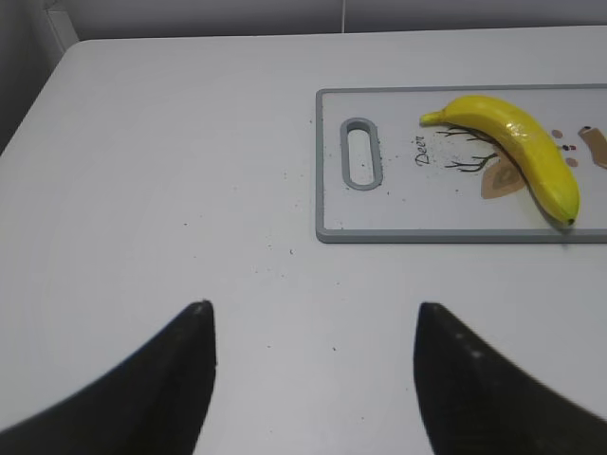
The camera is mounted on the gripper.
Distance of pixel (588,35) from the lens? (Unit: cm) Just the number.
62.7
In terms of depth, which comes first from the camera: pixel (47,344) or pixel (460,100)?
pixel (47,344)
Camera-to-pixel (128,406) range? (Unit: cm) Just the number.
7.2
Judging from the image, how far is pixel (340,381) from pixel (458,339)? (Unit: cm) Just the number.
26.0
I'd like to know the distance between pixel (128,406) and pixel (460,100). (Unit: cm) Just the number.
49.1
